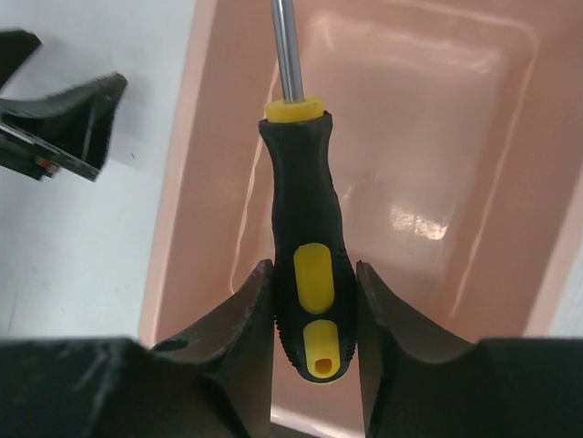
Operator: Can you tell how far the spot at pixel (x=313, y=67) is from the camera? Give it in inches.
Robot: Approximately 13.3 in
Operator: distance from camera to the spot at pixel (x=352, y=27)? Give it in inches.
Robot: Approximately 12.9 in
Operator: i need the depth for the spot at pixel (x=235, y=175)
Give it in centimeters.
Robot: Approximately 28.8 cm
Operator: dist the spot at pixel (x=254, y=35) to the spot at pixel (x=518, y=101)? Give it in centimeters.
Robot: Approximately 20.5 cm
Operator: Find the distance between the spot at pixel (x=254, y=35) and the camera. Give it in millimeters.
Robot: Approximately 253 mm
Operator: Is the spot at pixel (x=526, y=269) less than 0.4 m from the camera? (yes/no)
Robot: Yes
